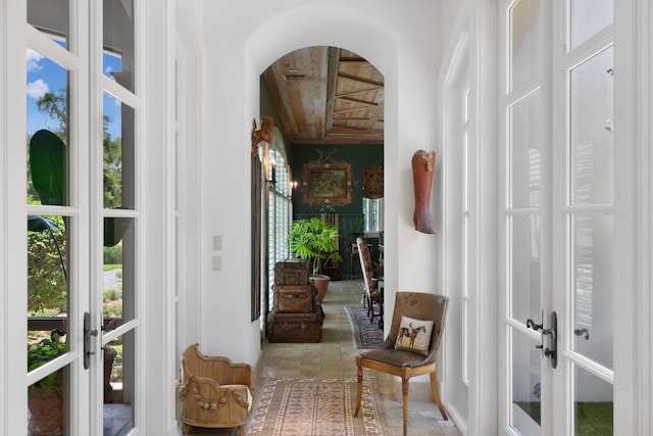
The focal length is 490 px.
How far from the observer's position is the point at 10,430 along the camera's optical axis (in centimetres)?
119

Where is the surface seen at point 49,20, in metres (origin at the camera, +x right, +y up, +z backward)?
(-0.86, 0.61, -1.53)

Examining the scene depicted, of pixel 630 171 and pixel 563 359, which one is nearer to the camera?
pixel 630 171

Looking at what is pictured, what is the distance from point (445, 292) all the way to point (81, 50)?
2.82 m

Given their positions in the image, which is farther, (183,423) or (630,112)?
(183,423)

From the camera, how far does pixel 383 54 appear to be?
4.23m

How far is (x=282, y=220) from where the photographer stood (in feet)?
28.2

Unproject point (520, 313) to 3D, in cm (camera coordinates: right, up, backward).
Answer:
(93, -46, -235)

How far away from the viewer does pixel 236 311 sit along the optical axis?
3744mm

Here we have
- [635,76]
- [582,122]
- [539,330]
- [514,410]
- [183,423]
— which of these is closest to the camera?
[635,76]

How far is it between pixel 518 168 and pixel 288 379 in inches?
111

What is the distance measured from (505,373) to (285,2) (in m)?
3.03

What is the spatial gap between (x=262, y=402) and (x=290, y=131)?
7238mm

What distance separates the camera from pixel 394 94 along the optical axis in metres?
4.07

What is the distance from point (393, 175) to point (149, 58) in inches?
88.0

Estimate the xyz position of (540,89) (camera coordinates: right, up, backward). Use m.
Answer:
(0.85, 0.51, -1.95)

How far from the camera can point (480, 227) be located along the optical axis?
263 cm

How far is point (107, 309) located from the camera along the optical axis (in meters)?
1.98

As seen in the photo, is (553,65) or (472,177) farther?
(472,177)

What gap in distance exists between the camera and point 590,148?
1.64 m

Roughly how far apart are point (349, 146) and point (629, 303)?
1066 centimetres

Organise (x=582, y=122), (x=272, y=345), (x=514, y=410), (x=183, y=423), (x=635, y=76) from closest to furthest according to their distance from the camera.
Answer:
1. (x=635, y=76)
2. (x=582, y=122)
3. (x=514, y=410)
4. (x=183, y=423)
5. (x=272, y=345)

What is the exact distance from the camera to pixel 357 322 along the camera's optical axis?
6777 millimetres
